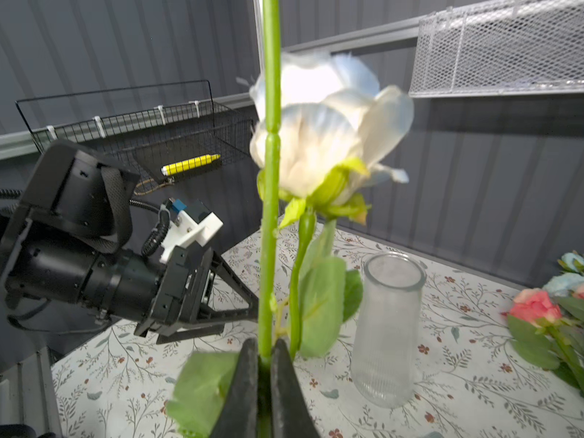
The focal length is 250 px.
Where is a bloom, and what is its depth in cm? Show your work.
Position in the image: (532, 307)
Edge pixels: (531, 323), (544, 291)
Span in pixels = √((544 − 531)² + (323 − 291)²) = 35 px
Physical span ≈ 5.4 cm
Depth = focal length × physical span ÷ span in pixels = 250 × 5.4 ÷ 35 = 38.6 cm
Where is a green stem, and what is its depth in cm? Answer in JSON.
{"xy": [269, 260], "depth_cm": 7.5}
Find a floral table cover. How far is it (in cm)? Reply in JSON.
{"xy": [484, 394], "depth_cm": 34.6}
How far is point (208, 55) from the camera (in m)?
0.612
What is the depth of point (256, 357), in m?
0.083
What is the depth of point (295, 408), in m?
0.062
